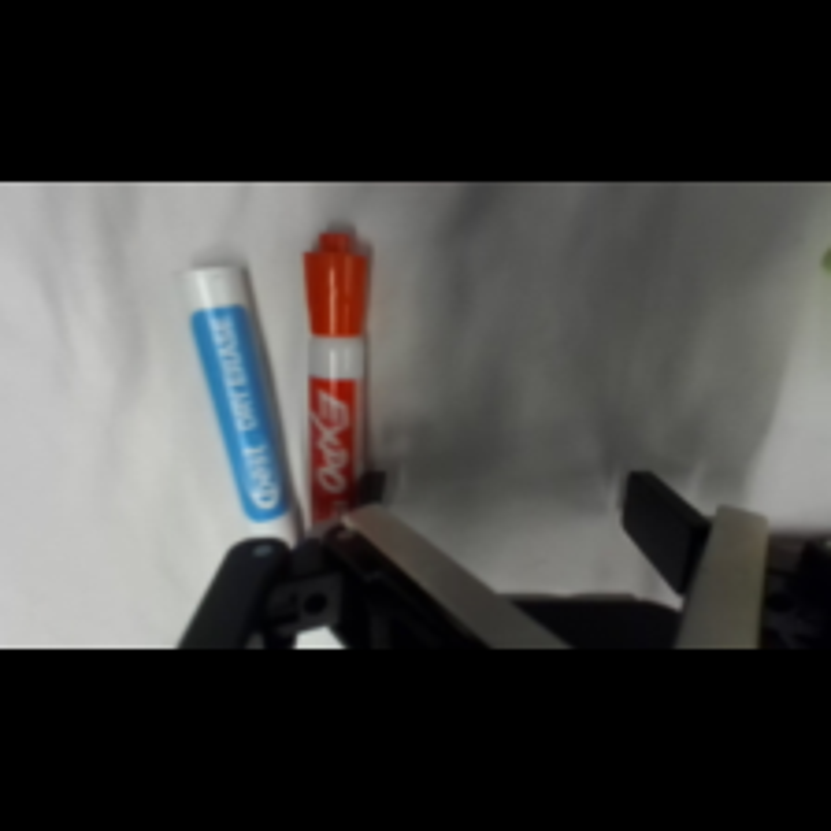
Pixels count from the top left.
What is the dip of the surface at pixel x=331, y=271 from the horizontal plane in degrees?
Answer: 3 deg.
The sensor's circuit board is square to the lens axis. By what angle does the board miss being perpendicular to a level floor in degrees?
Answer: 75 deg.
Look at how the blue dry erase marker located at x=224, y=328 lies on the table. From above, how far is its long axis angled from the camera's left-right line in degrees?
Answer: 81 deg.
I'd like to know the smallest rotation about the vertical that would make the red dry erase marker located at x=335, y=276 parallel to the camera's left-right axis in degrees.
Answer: 88 deg.
